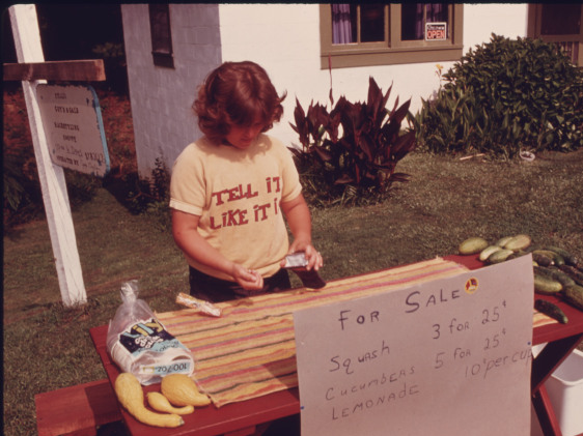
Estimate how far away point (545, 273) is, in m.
2.627
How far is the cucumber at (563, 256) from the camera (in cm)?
283.2
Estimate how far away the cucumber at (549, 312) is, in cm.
235.0
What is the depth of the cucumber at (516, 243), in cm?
290.8
